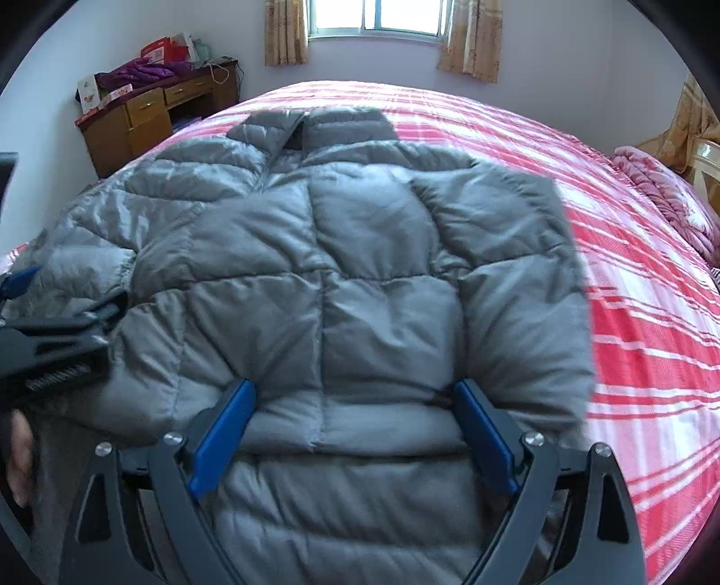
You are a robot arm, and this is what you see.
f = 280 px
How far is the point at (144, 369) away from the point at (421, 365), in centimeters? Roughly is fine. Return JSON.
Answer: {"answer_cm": 12}
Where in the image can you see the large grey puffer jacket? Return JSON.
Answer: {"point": [360, 279]}
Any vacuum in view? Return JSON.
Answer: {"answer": false}
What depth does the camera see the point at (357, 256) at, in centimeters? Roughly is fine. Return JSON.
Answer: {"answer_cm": 13}
